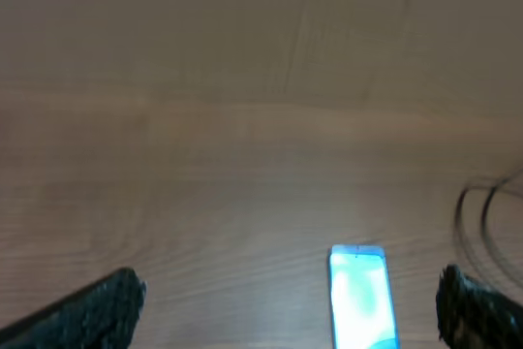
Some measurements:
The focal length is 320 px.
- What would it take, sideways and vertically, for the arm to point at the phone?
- The move is 8.2cm right and 23.1cm down.
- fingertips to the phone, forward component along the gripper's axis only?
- Looks like 20.6cm.
